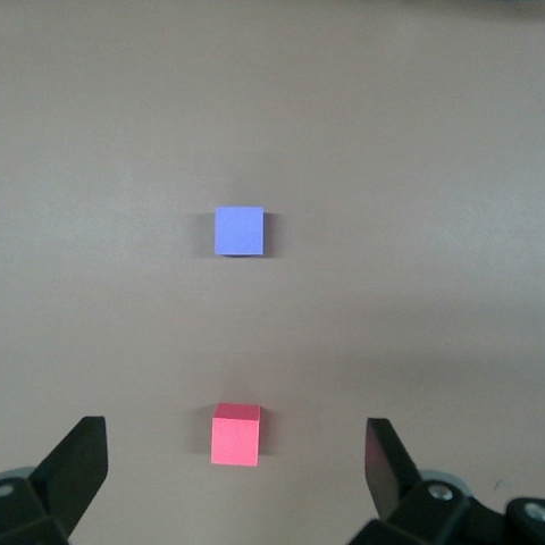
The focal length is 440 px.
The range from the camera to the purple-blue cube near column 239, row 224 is 55.6 cm.
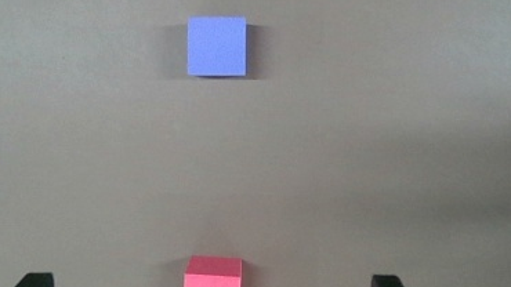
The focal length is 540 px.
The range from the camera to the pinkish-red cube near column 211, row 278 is 56.9 cm.
